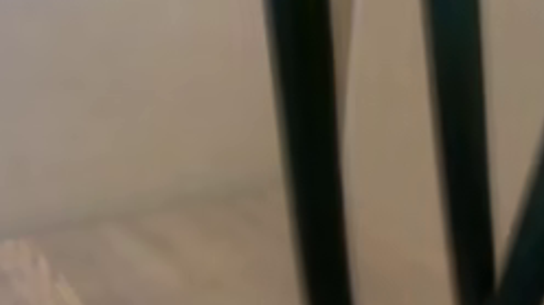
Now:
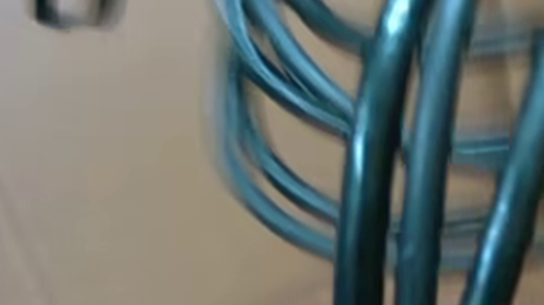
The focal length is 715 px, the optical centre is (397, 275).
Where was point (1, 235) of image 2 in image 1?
out of view
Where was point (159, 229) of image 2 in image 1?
out of view
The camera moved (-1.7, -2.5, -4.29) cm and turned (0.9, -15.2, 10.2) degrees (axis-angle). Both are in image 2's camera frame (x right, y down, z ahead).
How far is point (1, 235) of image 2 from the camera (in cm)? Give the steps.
In image 1: out of view, so can't triangulate
Estimated depth ≈ 75.8 cm
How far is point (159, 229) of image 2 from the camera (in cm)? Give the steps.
In image 1: out of view, so can't triangulate
Estimated depth ≈ 83.4 cm
